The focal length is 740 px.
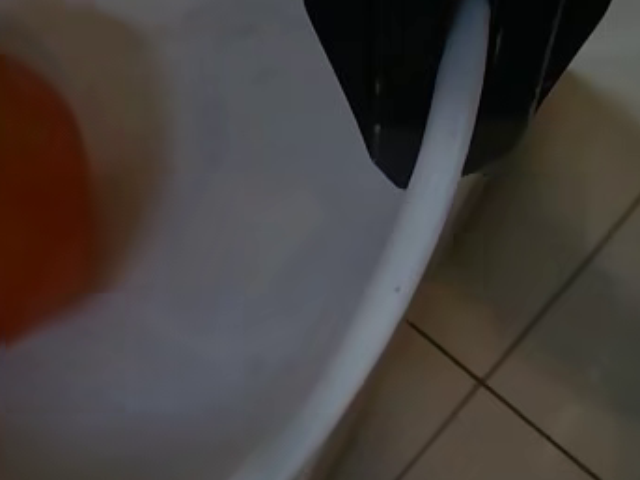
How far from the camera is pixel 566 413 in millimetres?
603

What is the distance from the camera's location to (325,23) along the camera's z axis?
0.077m

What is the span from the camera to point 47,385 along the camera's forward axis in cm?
13.2

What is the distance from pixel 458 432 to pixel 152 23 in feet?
1.811

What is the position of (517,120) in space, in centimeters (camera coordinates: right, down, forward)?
(2.2, -1.3, 8.1)

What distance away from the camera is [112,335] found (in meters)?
0.133

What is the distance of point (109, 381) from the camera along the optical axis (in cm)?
12.6

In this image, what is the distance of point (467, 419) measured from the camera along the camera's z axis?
0.640 meters

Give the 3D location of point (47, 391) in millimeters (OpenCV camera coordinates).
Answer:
(-47, 26, 130)

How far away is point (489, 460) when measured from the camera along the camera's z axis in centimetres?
62.4

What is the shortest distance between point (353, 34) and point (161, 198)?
0.254 ft

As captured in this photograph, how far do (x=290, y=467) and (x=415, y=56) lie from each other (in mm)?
45

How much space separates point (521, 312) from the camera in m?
0.634

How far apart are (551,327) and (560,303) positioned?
2.2 centimetres

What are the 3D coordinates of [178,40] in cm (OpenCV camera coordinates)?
(-2.8, -4.0, 15.3)

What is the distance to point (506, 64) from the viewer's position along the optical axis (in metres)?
0.075
